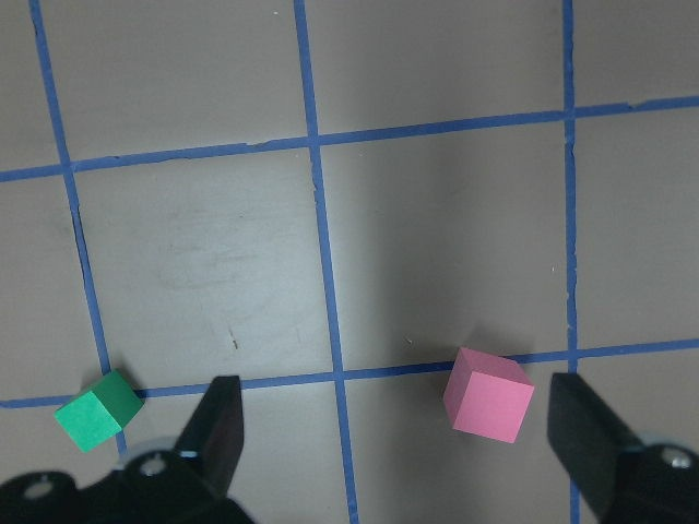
### What depth does the camera see the pink cube at <488, 394> at? (Unit: centimetres)
45.6

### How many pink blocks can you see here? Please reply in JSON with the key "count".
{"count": 1}

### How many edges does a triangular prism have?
Nine edges

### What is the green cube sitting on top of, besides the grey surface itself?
The green cube is sitting on a crossing of blue lines.

### how far is the hand from the green cube at <99, 409> at the finger tips
(Unit: centimetres)
41.5

### Which way is the pink cube at <488, 394> from the gripper, left or right?
right

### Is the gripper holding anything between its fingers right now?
No, it's empty.

